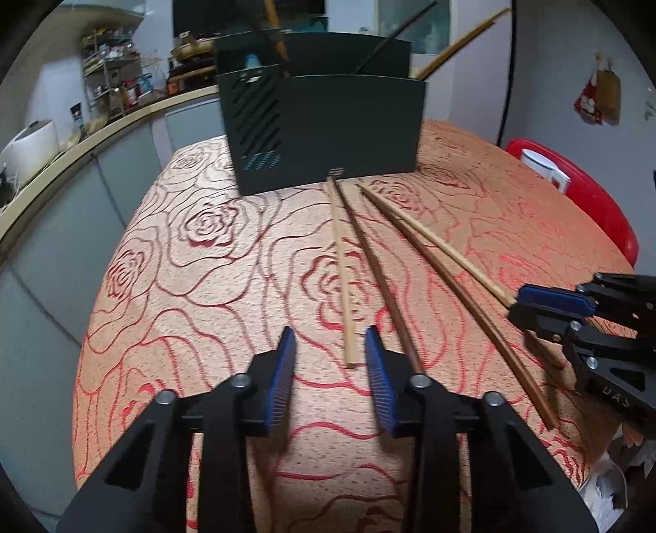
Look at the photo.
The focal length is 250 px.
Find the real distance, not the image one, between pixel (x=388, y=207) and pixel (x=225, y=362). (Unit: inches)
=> 7 inches.
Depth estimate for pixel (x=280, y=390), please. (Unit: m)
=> 0.08 metres.
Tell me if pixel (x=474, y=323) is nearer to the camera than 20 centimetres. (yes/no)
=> Yes.
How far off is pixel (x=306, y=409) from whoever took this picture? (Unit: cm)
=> 10 centimetres.
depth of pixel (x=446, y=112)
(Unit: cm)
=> 76 centimetres.
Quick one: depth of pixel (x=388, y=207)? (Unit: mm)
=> 211 millimetres.
